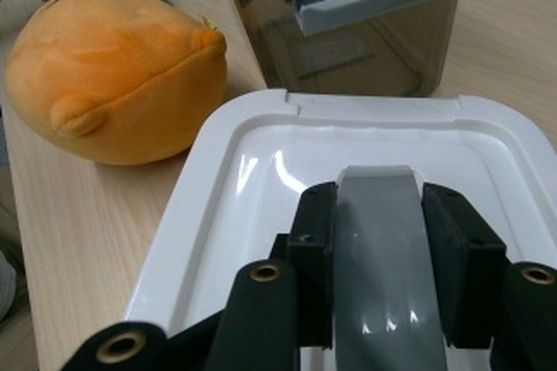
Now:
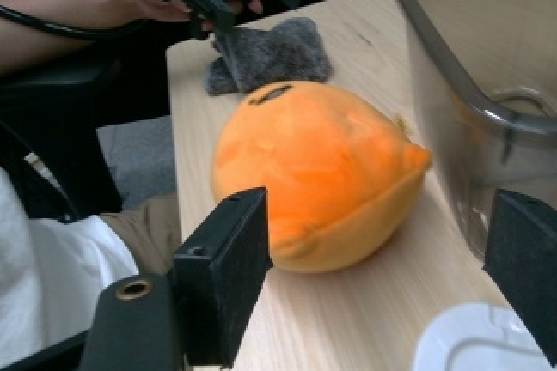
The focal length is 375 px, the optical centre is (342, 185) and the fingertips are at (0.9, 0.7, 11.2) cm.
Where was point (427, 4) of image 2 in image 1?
out of view
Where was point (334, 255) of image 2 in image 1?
[137, 131]
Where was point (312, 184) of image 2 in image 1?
[93, 63]
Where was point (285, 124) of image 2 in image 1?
[67, 18]
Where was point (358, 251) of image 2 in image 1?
[169, 132]
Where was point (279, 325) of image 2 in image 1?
[112, 216]
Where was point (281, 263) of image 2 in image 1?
[78, 141]
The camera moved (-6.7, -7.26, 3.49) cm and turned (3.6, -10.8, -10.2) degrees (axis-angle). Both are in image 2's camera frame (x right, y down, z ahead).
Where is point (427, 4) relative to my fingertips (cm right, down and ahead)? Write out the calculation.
Match in image 1: out of view, so can't triangulate
Depth ≈ 31.6 cm
Right of the camera ≈ 7.2 cm
Down from the camera ≈ -15.4 cm
From the fingertips = (right, down, depth) - fingertips = (7.2, -15.4, 31.6) - (0.9, 0.7, 11.2) = (6.3, -16.1, 20.4) cm
If I closed now, would that point be between the fingertips? no
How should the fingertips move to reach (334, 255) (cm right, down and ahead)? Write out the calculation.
Match in image 1: (137, 131)
Lens distortion: small
Without the rotation = (137, 131) rotated by (-3.6, 10.8, 10.2) degrees = (232, 132)
Shift in y = 132 - 255 = -123 px
Pixels from centre = 132 - 185 = -53 px
Depth = (focal length * move down - pixels from centre * move ahead) / shift = (375 * (-7.26) - (-53) * 3.49) / (-123) = (-2722.5 - (-184.97)) / (-123) = -2537.53 / (-123) = 20.6 cm
Right of the camera = (x - centre x) * depth / focal length = (334 - 342) * 20.6 / 375 = -0.4 cm
Down from the camera = (y - centre y) * depth / focal length = (255 - 185) * 20.6 / 375 = 3.8 cm
From the fingertips = (right, down, depth) - fingertips = (-0.4, 3.8, 20.6) - (0.9, 0.7, 11.2) = (-1.3, 3.1, 9.4) cm
If I closed now, would that point be between the fingertips? no
